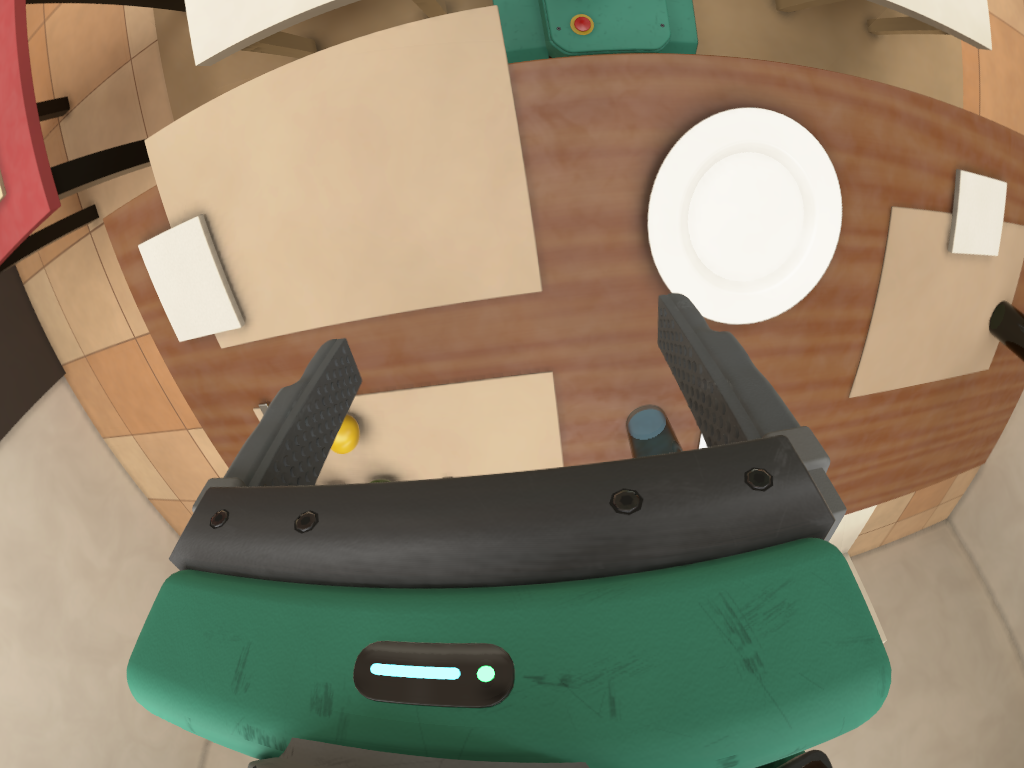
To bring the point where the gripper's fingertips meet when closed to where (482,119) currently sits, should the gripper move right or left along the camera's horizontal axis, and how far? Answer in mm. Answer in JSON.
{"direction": "left", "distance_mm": 25}

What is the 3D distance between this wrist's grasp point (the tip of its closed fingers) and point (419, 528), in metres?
0.099

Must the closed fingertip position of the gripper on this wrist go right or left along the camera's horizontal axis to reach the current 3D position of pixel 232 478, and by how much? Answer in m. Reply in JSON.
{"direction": "left", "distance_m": 0.063}

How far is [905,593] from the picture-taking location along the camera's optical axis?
74.86 inches

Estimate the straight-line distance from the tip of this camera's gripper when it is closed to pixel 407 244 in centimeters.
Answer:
35.3

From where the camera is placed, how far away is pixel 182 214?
16.46 inches

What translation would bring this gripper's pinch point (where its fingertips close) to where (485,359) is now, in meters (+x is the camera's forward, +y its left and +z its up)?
(0.395, 0.029, 0.015)

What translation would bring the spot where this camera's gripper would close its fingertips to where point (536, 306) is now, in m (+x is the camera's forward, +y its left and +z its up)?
(0.352, -0.033, 0.075)

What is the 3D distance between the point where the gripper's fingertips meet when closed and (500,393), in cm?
42.1

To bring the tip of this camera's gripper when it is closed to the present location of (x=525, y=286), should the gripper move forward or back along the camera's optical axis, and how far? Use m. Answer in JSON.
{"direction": "forward", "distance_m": 0.334}

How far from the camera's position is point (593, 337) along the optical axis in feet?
1.727

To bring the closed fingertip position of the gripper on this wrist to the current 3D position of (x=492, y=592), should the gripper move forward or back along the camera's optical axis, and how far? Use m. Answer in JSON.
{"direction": "back", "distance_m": 0.101}

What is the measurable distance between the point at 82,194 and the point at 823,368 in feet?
7.495

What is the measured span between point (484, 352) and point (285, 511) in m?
0.479

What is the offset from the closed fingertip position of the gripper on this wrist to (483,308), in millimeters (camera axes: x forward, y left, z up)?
(354, 29, 73)

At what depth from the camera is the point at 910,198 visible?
38.2 cm

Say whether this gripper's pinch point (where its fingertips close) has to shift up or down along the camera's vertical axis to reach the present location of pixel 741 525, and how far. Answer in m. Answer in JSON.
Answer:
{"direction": "down", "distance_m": 0.035}

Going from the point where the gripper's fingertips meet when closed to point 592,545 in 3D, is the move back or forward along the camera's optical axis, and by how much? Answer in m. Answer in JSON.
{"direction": "back", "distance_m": 0.098}

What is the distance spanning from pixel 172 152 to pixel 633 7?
855 millimetres

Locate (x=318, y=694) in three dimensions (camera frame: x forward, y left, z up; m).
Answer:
(0.039, 0.023, -0.037)
